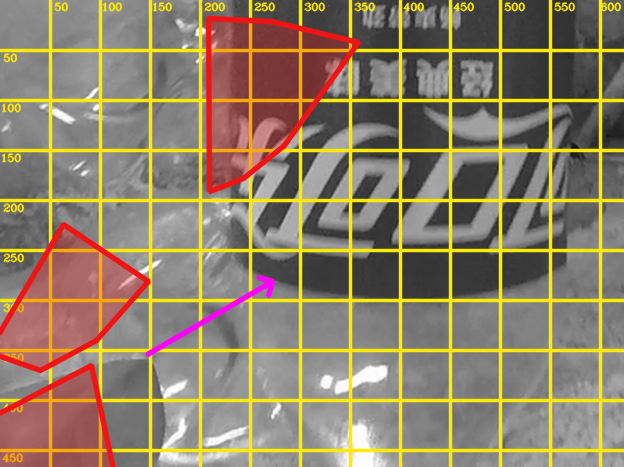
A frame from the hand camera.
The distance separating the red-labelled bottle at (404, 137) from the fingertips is 4 cm.
